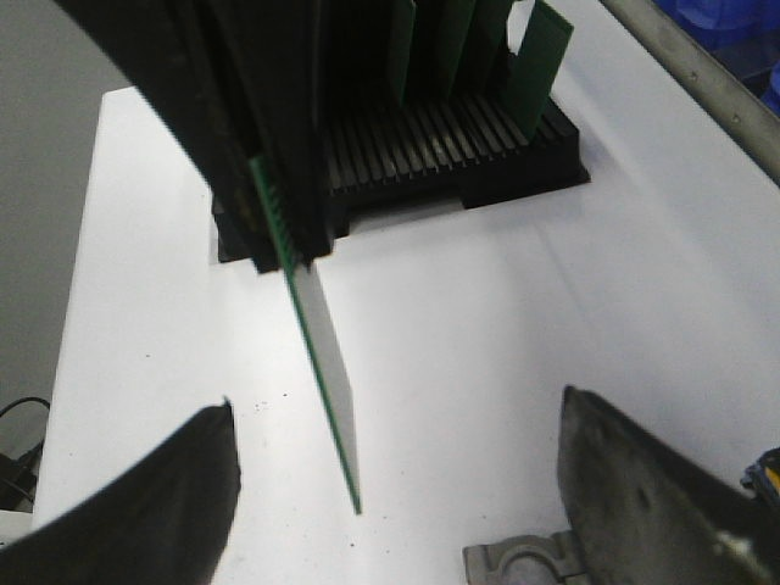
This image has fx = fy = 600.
Fingertips: closer than 2 inches to the thin green circuit board at (312, 313)?

Yes

